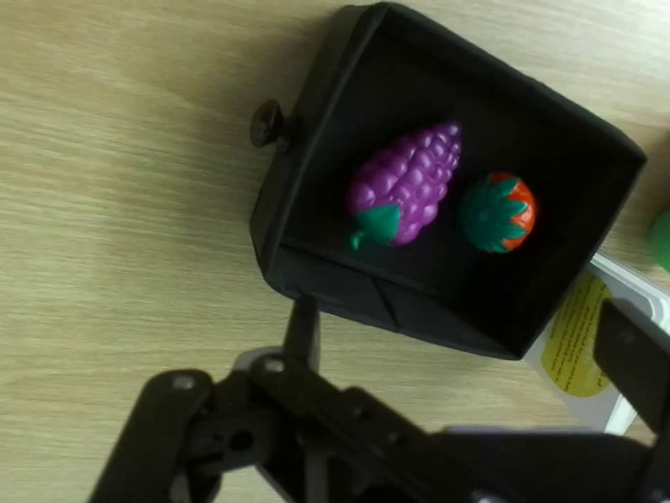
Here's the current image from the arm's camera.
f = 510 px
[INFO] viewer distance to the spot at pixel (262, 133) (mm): 240
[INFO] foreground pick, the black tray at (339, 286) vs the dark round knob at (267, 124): dark round knob
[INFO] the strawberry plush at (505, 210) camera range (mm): 281
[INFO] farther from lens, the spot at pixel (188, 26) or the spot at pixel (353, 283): spot at pixel (353, 283)
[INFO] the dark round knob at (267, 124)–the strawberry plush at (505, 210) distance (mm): 138
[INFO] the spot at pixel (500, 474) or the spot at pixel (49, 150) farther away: spot at pixel (49, 150)
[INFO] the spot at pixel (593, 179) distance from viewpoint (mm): 289
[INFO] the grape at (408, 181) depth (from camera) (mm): 264
